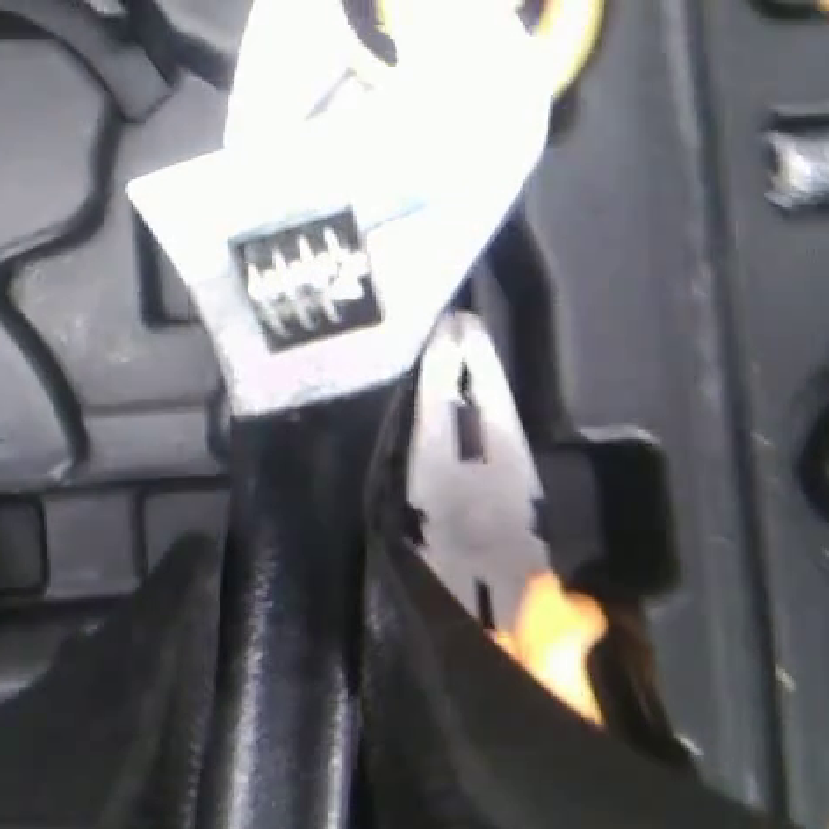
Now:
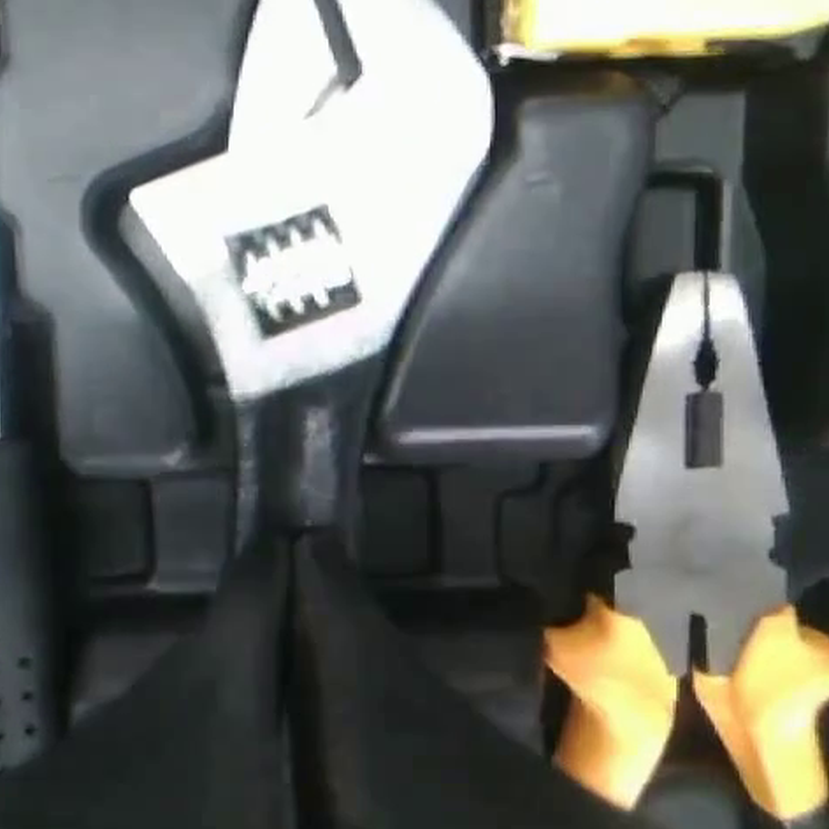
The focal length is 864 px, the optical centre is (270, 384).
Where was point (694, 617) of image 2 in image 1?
[479, 582]
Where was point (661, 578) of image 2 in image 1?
[451, 553]
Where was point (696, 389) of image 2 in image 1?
[462, 403]
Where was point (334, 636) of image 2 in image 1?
on the gripper
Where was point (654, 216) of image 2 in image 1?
hidden
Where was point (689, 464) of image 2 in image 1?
[462, 461]
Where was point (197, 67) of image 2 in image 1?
[67, 173]
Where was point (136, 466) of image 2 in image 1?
[25, 480]
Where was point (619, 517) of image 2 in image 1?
[413, 505]
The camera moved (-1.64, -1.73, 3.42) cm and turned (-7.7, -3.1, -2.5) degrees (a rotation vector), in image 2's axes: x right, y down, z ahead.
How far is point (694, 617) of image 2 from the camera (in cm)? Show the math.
In image 1: (479, 582)
Lens distortion: small
Corrected for the turn = (479, 582) rotated by (7.7, 3.1, 2.5) degrees = (518, 474)
Disparity in x = 518 - 694 = -176 px
Pixels from centre = 518 - 270 = 248 px
Depth = (focal length * move right - pixels from centre * move ahead) / disparity = (864 * (-1.64) - 248 * 3.42) / (-176) = (-1416.96 - 848.16) / (-176) = -2265.12 / (-176) = 12.9 cm
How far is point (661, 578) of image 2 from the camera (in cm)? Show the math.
In image 1: (451, 553)
Lens distortion: small
Corrected for the turn = (451, 553) rotated by (7.7, 3.1, 2.5) degrees = (492, 445)
Disparity in x = 492 - 661 = -169 px
Pixels from centre = 492 - 270 = 222 px
Depth = (focal length * move right - pixels from centre * move ahead) / disparity = (864 * (-1.64) - 222 * 3.42) / (-169) = (-1416.96 - 759.24) / (-169) = -2176.2 / (-169) = 12.9 cm
